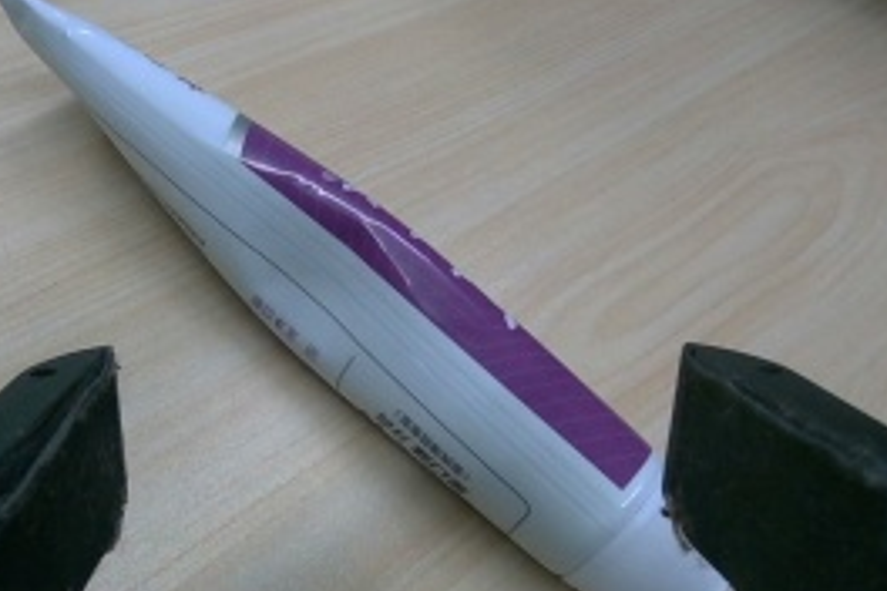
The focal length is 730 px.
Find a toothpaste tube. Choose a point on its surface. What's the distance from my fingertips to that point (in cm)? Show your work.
Where the fingertips would meet: at (401, 381), depth ≈ 11.4 cm
Toothpaste tube: at (367, 297), depth ≈ 14.1 cm
Ahead = object depth - fingertip depth = 14.1 - 11.4 = 2.7 cm
Right of the fingertips ≈ -0.4 cm
Down from the fingertips ≈ -1.4 cm
Total distance = √(ahead² + right² + down²) = √(2.7² + (-0.4)² + (-1.4)²) = 3.1 cm
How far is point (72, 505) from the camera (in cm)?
8.1
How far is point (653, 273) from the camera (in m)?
0.198
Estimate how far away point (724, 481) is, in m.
0.084
